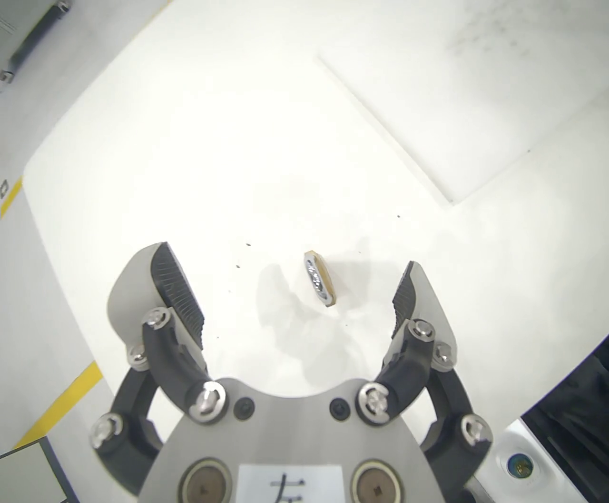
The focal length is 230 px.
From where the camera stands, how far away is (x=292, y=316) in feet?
0.678

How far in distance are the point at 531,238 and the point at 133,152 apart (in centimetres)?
40.6

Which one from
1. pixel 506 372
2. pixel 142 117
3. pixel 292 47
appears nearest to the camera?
pixel 506 372

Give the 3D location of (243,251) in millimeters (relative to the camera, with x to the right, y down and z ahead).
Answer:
(-51, 0, 221)

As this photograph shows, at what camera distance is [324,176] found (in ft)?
0.685

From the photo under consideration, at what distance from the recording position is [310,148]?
8.41 inches

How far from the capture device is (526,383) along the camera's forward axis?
0.160m

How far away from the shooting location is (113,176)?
266mm

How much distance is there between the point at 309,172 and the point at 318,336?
0.150 m

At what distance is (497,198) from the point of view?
0.175m

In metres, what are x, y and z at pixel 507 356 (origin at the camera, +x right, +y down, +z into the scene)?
(0.165, 0.082, 0.165)

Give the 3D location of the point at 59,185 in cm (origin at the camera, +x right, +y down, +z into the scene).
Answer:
(-32.2, -9.0, 28.7)

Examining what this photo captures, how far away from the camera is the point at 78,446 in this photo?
113.4cm

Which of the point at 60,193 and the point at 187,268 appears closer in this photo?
the point at 187,268

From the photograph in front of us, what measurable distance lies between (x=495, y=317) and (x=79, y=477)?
207.2 centimetres

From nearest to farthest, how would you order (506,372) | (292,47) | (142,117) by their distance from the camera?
(506,372), (292,47), (142,117)

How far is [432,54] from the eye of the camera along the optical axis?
194mm

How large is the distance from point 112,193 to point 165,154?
0.277 feet

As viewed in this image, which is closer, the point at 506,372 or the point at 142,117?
the point at 506,372

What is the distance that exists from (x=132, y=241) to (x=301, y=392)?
0.793 ft

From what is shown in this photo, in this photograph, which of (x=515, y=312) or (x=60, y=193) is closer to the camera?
(x=515, y=312)

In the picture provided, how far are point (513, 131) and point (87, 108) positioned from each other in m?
0.491

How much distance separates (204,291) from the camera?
0.228 metres
